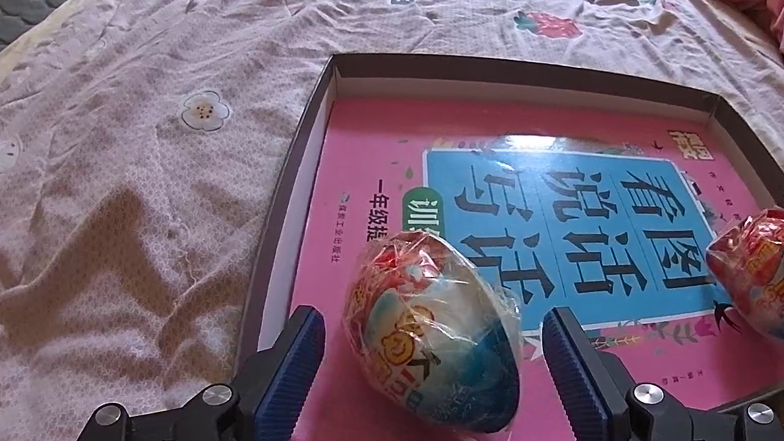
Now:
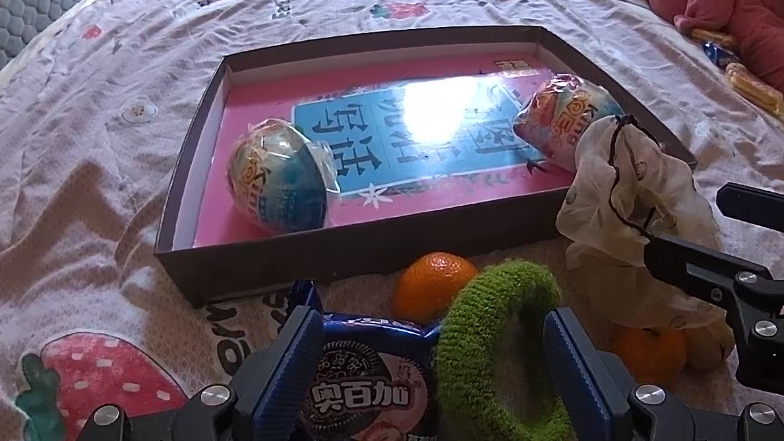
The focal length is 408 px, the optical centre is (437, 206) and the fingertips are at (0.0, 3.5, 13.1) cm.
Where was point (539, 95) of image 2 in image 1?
[759, 238]
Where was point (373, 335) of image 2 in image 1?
out of view
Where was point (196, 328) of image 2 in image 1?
out of view
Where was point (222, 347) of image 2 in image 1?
out of view
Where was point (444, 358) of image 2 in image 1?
out of view
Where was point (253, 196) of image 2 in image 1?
[401, 385]
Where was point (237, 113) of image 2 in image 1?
[345, 143]
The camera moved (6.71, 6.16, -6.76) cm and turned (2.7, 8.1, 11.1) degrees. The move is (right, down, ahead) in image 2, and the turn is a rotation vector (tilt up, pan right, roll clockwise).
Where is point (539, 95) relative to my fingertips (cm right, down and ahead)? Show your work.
Match in image 1: (759, 238)
Lens distortion: too large to triangulate
Depth ~ 23.0 cm
Right of the camera ~ 6.0 cm
Down from the camera ~ -6.6 cm
From the fingertips = (right, down, depth) - fingertips = (6.0, -6.6, 23.0) - (0.0, 3.5, 13.1) = (6.0, -10.1, 9.9) cm
Between the fingers? no
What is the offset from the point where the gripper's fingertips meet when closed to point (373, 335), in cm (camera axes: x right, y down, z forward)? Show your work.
Match in image 1: out of view, so can't triangulate
Depth ~ 13.0 cm
Right of the camera ~ -2.1 cm
Down from the camera ~ 4.3 cm
From the fingertips = (right, down, depth) - fingertips = (-2.1, 4.3, 13.0) - (0.0, 3.5, 13.1) = (-2.1, 0.8, -0.1) cm
Between the fingers? maybe
